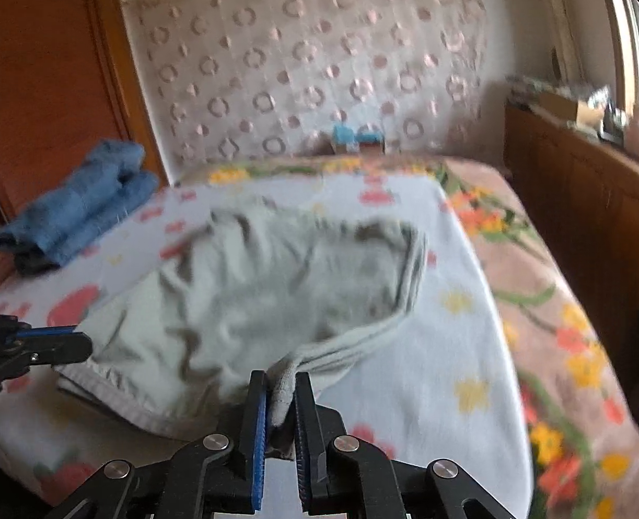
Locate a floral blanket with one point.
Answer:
(563, 327)

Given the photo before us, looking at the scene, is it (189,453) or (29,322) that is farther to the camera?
(29,322)

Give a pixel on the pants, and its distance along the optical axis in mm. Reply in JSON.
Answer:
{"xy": [265, 295], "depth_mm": 237}

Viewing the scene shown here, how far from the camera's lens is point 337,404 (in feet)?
0.55

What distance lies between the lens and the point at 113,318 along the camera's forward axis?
0.18 m

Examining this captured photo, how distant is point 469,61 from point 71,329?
2.20 meters

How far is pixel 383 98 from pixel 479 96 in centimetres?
63.3

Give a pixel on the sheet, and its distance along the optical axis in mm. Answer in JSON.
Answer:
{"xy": [453, 368], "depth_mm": 179}

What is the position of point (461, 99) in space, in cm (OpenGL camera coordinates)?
(90.9, 101.3, -170.6)

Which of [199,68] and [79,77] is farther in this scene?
[199,68]

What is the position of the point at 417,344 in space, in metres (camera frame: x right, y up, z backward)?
(0.065, -0.054, -0.199)

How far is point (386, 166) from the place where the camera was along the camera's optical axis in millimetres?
1321

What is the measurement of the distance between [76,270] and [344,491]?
434 millimetres

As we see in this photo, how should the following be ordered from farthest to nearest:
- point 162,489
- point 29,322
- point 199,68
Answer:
point 199,68 → point 29,322 → point 162,489

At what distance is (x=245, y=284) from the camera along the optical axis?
247 mm

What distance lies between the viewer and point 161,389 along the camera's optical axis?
0.15m

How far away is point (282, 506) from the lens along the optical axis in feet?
0.39

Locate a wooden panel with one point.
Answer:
(25, 66)

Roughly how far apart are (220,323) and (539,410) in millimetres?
477

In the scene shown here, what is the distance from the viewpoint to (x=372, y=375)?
0.18 meters

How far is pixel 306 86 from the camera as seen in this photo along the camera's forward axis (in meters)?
1.86
